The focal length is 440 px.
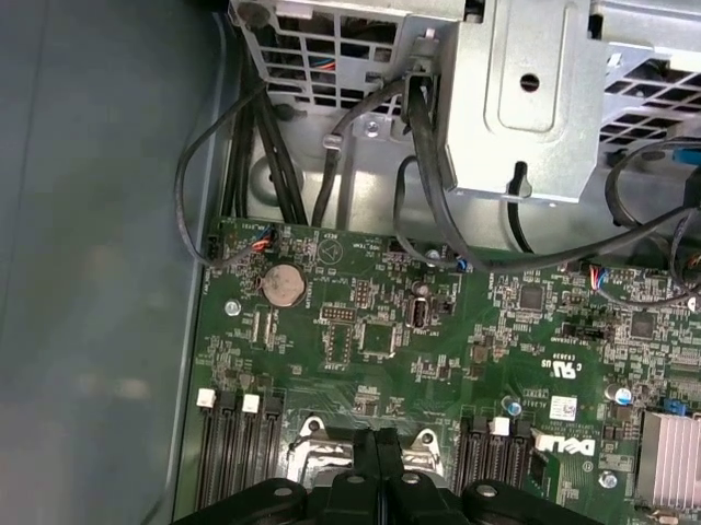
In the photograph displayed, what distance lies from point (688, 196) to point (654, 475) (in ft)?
0.437

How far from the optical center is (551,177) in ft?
0.441

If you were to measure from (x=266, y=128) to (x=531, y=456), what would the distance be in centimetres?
20.6

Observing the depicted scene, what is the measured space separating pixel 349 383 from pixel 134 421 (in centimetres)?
9.6

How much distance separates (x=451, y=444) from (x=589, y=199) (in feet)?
0.485

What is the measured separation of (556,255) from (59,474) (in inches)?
8.27

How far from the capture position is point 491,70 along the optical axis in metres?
0.134

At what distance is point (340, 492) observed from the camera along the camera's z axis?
0.325 feet

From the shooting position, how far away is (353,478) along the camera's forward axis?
0.108 metres

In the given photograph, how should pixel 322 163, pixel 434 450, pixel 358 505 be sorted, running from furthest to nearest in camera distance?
pixel 322 163 → pixel 434 450 → pixel 358 505

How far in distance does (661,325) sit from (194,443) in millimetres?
239

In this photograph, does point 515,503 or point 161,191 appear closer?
point 515,503

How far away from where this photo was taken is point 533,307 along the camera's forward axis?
21.6 cm

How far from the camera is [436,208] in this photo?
5.97 inches

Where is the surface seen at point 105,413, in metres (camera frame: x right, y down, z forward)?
(-0.078, 0.047, 0.138)

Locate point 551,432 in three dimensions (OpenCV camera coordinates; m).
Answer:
(0.101, 0.083, 0.215)

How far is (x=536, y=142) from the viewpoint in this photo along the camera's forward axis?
13.4 centimetres

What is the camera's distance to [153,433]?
0.181 m

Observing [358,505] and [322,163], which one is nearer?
[358,505]

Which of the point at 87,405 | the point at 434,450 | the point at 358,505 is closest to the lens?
the point at 358,505

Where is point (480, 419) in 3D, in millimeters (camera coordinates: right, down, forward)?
(60, 69, 196)

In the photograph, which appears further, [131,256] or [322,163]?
[322,163]

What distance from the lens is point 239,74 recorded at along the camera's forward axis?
0.215 meters
